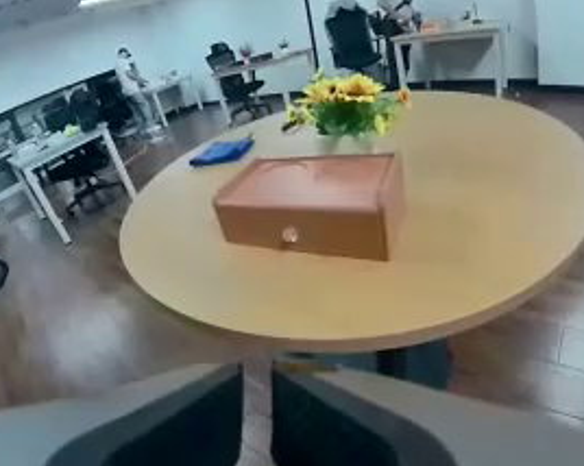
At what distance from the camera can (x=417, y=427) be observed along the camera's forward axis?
6.9 cm

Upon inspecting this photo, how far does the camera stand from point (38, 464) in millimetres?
43

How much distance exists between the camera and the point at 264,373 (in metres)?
1.10

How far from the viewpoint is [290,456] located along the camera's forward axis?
0.10 metres

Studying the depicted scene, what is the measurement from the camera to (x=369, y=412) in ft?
0.25

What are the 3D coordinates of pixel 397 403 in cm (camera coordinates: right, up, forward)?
(2.8, -4.5, 8.1)

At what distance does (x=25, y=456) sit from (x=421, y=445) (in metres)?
0.08

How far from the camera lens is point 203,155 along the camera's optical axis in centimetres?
80.3

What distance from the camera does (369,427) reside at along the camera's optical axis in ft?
0.23

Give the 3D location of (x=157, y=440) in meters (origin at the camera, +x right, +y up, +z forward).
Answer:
(-0.029, -0.048, 0.065)

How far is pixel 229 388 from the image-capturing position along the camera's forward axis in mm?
97

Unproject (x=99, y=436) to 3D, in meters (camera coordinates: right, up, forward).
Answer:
(-0.039, -0.043, 0.056)

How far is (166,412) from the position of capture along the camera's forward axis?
7.1cm
